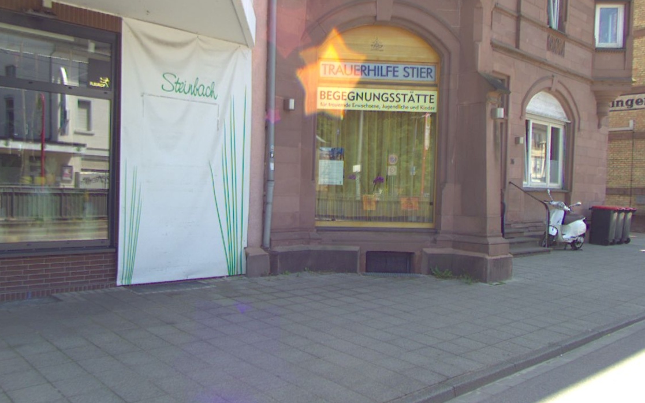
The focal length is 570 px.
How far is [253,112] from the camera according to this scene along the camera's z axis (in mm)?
8436

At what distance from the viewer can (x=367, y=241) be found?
9451 millimetres

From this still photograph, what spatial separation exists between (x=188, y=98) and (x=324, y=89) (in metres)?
2.73

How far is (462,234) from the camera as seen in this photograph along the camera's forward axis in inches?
380

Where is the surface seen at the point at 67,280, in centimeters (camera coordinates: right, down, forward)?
(-302, 91, 649)

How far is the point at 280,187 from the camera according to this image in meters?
8.91

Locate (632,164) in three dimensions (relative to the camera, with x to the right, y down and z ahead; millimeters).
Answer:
(11861, -1381, 23776)

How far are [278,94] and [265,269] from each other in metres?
2.59

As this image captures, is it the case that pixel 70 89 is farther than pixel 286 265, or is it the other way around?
pixel 286 265

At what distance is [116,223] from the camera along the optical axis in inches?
274

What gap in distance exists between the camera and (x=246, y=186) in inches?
329

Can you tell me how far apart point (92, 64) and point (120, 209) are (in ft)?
5.63

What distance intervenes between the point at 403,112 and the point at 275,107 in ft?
8.59

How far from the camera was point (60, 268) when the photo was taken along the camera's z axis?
6413 millimetres

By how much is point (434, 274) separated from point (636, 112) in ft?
59.6

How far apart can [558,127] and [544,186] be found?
2.06 metres

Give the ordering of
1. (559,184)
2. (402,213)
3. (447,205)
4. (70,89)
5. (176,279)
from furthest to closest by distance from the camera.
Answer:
(559,184)
(402,213)
(447,205)
(176,279)
(70,89)

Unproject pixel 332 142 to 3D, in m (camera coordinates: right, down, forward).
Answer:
(0.16, -0.99, 10.03)

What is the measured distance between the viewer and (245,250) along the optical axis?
331 inches

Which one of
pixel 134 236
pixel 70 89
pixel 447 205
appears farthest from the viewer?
pixel 447 205

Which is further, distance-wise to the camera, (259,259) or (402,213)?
(402,213)

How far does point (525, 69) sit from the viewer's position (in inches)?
565

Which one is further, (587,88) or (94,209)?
(587,88)
